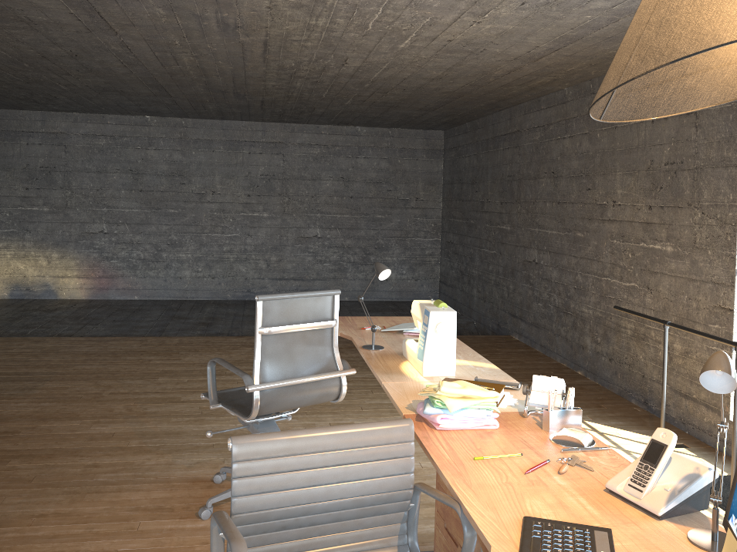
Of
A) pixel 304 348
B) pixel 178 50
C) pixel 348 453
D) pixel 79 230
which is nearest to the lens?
pixel 348 453

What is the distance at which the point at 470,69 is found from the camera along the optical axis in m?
5.38

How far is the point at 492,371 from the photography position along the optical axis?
2880 mm

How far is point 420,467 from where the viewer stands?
3789 mm

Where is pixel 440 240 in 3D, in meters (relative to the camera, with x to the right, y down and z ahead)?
(1.09, -0.54, 10.36)

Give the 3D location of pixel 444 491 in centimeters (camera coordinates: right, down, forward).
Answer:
(29, 81, 267)

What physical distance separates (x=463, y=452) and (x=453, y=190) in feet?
26.1

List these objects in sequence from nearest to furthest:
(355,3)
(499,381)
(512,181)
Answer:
(499,381) < (355,3) < (512,181)

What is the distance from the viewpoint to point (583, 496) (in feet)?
5.58

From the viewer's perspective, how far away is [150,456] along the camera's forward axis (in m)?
3.84

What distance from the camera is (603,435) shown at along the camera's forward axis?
14.4ft

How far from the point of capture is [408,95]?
6.80 meters

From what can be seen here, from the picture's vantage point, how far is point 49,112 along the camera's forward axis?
9255 mm

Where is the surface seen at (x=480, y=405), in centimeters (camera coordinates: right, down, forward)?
(35, 40, 217)

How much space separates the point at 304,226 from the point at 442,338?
7405 millimetres

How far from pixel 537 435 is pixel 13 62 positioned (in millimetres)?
5509

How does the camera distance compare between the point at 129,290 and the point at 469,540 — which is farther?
the point at 129,290

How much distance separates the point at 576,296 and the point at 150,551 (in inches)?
166

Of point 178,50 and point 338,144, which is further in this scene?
point 338,144

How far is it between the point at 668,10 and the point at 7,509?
131 inches

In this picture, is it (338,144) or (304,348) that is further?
(338,144)

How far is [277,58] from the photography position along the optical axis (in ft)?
17.0

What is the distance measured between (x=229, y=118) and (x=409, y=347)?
283 inches
